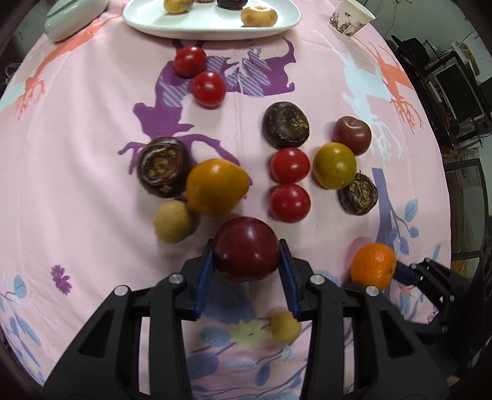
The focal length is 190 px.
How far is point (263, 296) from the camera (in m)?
0.135
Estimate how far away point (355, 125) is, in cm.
14.6
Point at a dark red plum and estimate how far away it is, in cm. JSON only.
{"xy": [246, 247], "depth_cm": 9.6}
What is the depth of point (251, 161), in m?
0.150
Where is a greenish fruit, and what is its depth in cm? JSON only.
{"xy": [335, 165], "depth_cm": 13.4}
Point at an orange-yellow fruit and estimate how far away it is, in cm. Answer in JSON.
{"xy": [216, 186], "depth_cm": 11.0}
